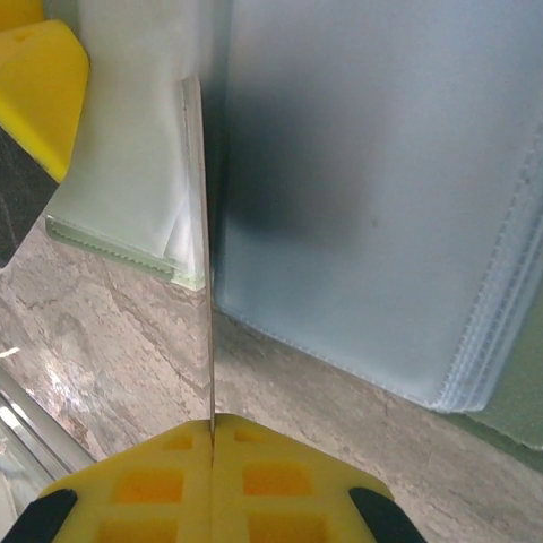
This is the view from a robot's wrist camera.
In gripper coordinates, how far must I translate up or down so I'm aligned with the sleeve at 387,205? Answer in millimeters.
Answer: Up 46mm
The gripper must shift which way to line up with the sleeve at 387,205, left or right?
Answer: Right
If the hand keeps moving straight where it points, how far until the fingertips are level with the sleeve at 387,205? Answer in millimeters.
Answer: 16mm
